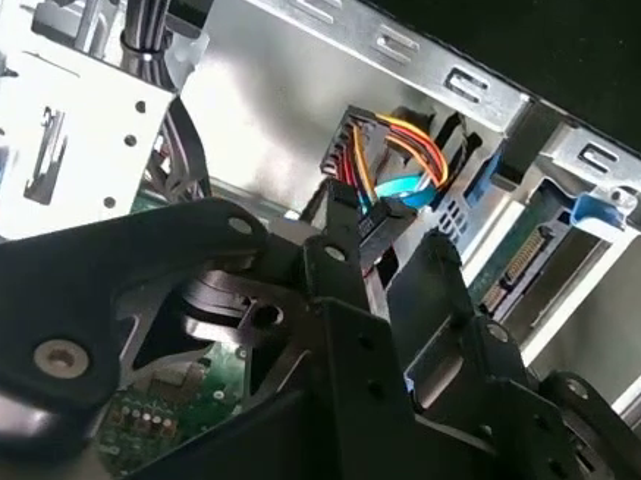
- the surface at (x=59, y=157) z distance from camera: 16.2 cm
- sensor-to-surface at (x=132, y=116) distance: 15.8 cm
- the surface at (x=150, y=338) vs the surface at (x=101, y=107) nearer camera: the surface at (x=150, y=338)
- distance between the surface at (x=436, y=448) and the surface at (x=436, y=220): 17.5 cm
